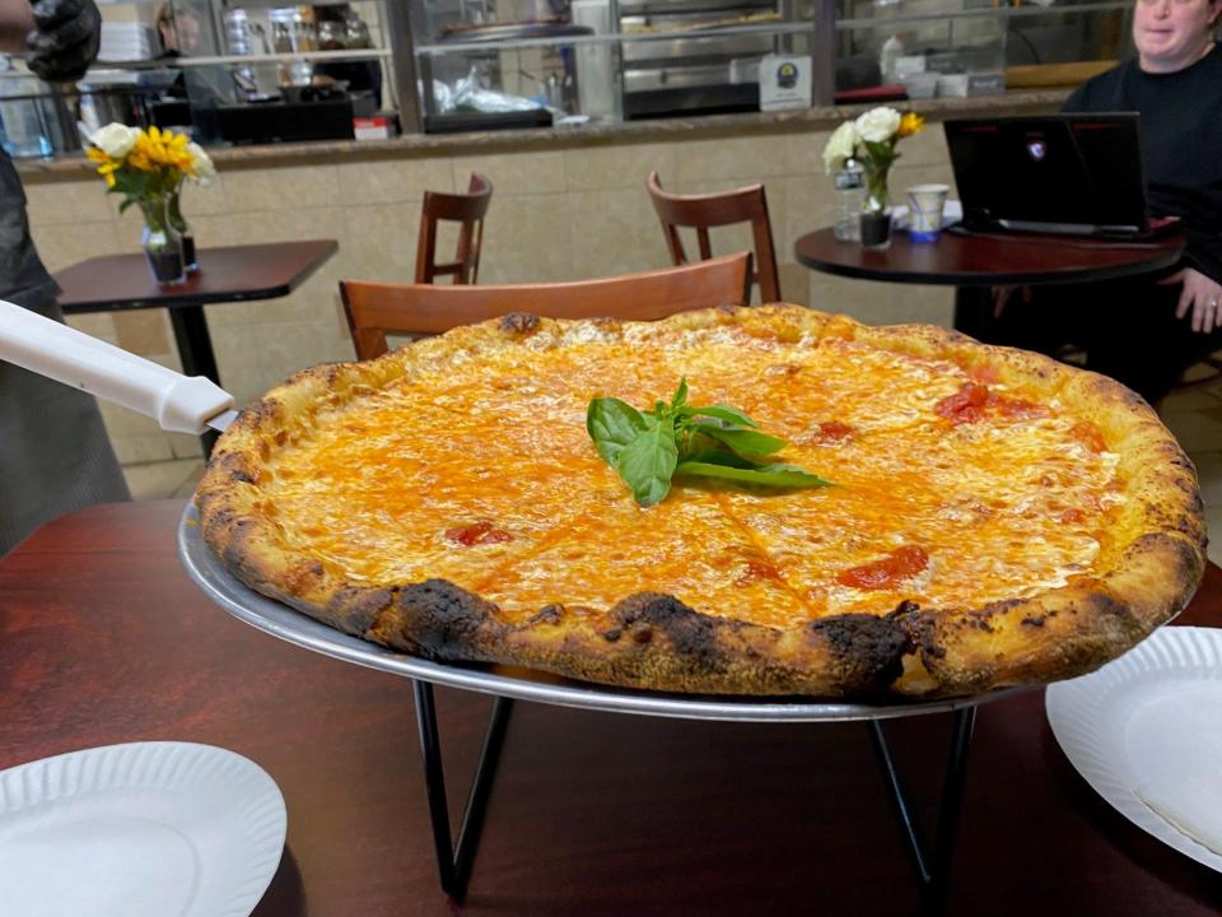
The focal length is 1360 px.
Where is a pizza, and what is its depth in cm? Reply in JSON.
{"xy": [714, 572], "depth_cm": 64.1}
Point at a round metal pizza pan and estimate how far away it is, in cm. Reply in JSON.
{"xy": [516, 676], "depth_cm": 55.7}
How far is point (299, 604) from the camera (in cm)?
59.3
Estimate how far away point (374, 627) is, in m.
0.56
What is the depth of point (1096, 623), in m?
0.55
